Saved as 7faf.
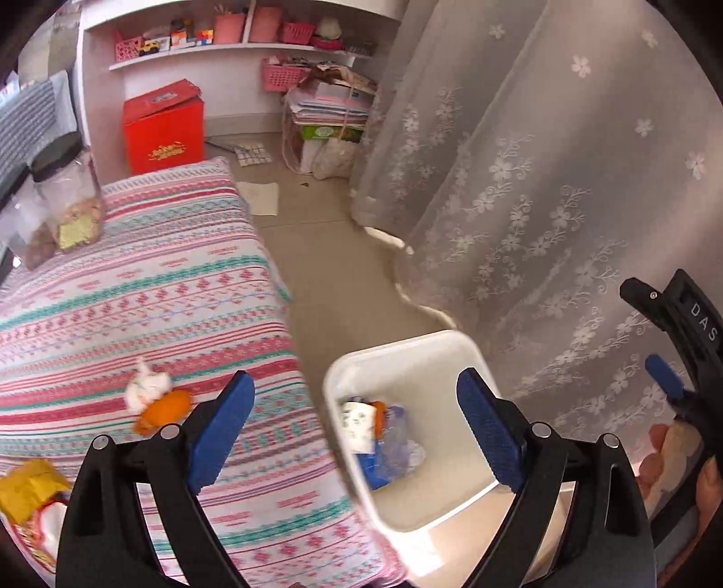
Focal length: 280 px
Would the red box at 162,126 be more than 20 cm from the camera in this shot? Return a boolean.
true
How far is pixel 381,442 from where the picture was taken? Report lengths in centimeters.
42.4 cm
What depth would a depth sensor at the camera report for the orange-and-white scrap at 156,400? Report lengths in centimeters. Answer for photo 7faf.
20.1 cm
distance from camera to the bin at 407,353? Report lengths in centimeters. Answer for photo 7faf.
34.6 cm
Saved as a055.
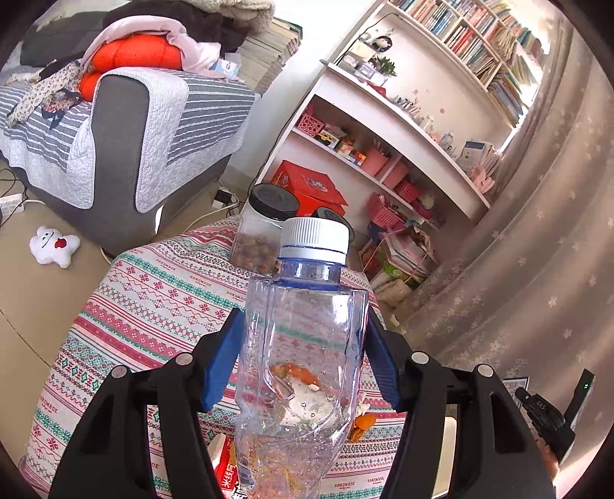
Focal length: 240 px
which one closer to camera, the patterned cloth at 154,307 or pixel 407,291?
the patterned cloth at 154,307
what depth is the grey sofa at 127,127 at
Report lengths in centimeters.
30.0 cm
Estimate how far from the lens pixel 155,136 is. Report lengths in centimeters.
34.5 cm
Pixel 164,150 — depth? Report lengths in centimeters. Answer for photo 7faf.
58.9 cm
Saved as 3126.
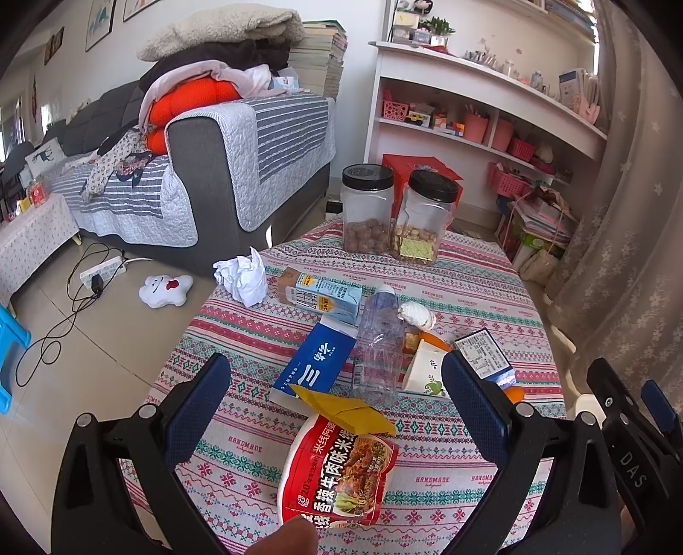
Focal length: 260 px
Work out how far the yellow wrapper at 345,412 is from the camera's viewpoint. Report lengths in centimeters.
20.2 cm
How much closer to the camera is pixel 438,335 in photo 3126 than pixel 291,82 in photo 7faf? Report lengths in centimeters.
36.3 cm
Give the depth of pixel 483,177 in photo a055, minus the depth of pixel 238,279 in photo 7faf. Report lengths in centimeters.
40.3 cm
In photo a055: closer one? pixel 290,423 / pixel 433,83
pixel 290,423
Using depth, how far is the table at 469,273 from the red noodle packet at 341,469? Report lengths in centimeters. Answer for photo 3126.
44.8 cm
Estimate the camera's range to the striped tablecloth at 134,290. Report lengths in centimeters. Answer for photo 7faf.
26.3 cm
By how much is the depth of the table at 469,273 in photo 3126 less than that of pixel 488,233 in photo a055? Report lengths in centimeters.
23.7 cm
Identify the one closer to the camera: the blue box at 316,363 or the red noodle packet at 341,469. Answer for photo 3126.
the red noodle packet
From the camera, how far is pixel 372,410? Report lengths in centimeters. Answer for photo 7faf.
42.4 cm
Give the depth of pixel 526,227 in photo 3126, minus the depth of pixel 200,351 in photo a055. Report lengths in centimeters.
71.2 cm
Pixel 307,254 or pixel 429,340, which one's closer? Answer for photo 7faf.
pixel 429,340
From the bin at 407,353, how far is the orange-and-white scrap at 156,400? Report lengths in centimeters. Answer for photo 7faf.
29.4 cm
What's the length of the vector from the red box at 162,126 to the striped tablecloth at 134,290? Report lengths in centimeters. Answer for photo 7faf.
59.7 cm
